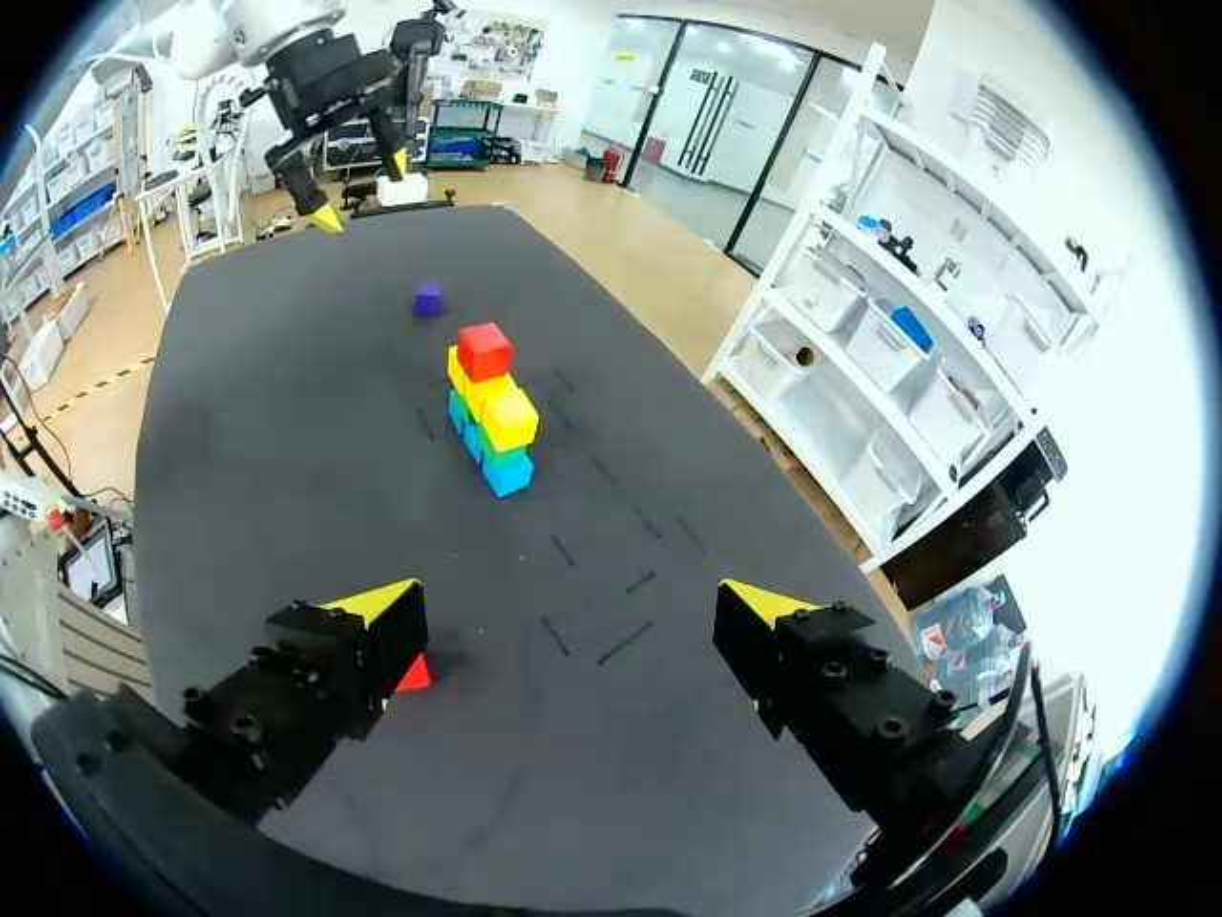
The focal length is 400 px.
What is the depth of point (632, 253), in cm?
259.1
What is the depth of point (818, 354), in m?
1.47
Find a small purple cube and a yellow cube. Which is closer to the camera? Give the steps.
Small purple cube: pixel (426, 306), depth ≈ 44.9 cm
Yellow cube: pixel (510, 419), depth ≈ 27.7 cm
Compare the depths: 27.7 < 44.9
Closer: yellow cube
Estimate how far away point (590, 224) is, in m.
2.75
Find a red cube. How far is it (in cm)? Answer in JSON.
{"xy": [485, 352], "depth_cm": 26.9}
